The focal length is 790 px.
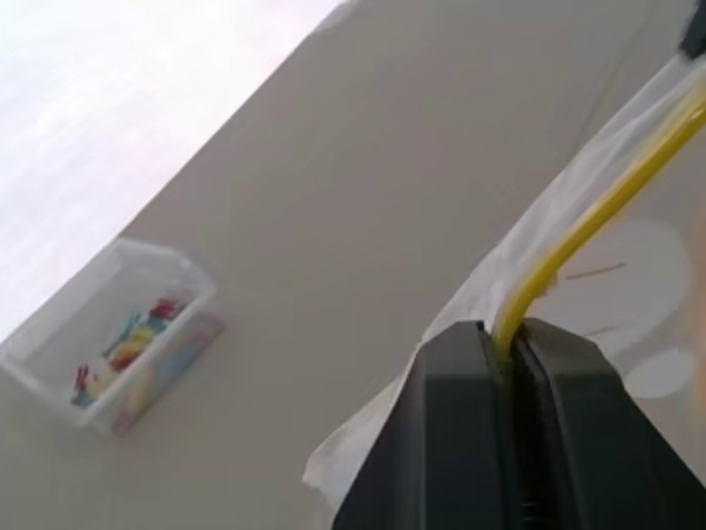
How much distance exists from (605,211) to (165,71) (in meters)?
0.812

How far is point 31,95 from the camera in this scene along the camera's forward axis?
2.541 ft

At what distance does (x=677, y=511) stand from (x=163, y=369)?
402 millimetres

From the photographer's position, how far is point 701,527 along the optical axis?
0.202 ft

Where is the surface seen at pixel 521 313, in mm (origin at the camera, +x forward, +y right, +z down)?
(93, 20, 6)

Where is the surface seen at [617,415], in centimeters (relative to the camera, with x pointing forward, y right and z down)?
(7.1, 2.4, 1.4)

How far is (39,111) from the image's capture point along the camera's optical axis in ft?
2.547

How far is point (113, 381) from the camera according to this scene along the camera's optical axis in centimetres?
46.1

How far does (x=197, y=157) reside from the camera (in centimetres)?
71.2

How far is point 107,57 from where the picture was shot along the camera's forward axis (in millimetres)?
812

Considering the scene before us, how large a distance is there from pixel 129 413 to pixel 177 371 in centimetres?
3.4

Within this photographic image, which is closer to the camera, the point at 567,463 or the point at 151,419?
the point at 567,463

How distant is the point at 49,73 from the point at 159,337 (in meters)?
0.453

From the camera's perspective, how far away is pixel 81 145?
0.807 meters

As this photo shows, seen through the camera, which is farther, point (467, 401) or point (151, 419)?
point (151, 419)

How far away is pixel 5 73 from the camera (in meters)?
0.751
